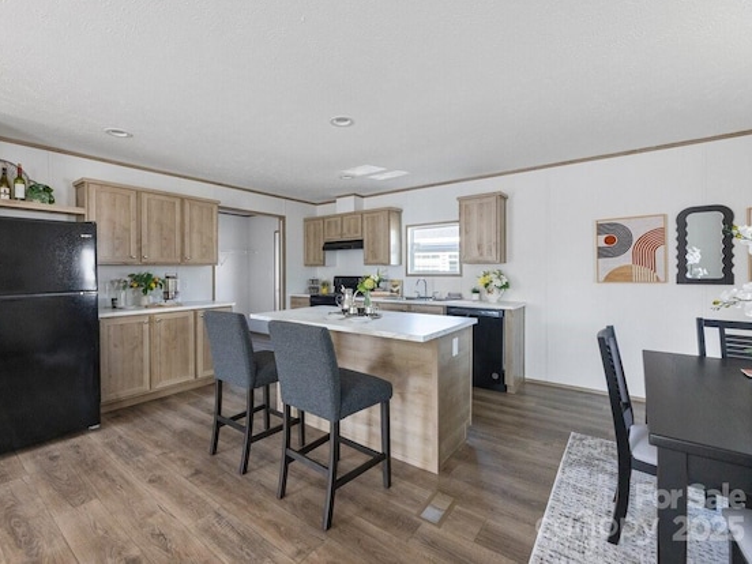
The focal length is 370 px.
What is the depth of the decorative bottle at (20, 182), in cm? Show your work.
Opposite edges: (19, 164), (19, 200)
True size ≈ 32.4 cm
Size in the image = 200 - 164 = 36 px
Distance from the camera = focal length * true size / size in the image = 370 * 32.4 / 36 = 333.0 cm
